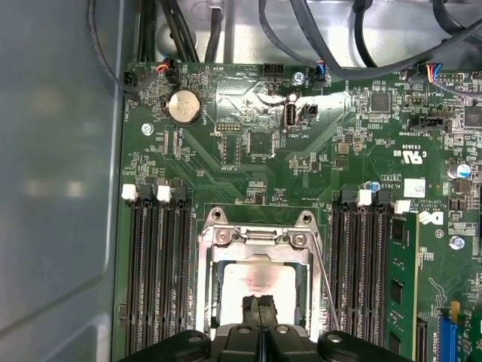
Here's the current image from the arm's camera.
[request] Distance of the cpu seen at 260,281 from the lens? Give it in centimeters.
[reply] 17.7 centimeters.
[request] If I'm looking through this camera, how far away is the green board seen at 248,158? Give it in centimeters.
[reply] 18.8 centimeters.
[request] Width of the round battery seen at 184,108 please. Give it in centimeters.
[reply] 2.0 centimeters.
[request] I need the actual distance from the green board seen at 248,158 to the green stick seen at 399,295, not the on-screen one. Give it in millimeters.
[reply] 115 millimeters.
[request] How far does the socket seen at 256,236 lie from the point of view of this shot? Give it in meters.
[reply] 0.180 meters.
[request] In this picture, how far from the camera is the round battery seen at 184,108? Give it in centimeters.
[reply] 18.4 centimeters.
